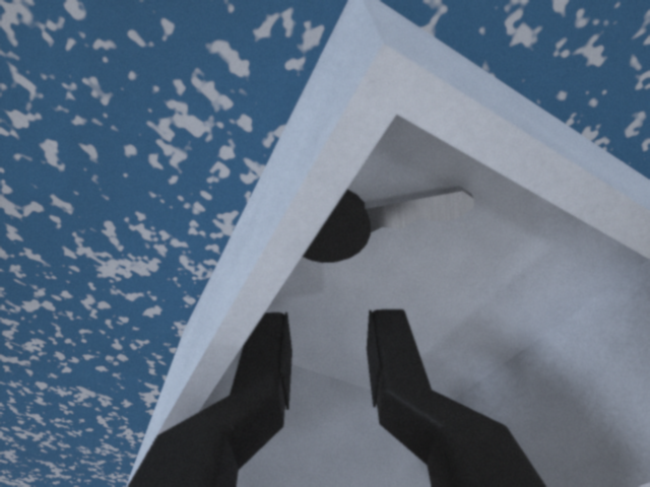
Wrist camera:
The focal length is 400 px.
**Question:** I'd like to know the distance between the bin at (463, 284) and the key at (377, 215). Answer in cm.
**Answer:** 4.2 cm

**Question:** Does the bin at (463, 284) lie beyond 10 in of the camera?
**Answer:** no

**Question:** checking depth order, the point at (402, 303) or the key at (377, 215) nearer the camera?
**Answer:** the key at (377, 215)

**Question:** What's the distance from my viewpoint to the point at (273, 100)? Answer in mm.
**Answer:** 96 mm

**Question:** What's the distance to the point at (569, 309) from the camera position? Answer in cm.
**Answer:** 13.6 cm

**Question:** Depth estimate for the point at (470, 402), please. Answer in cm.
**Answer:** 16.2 cm

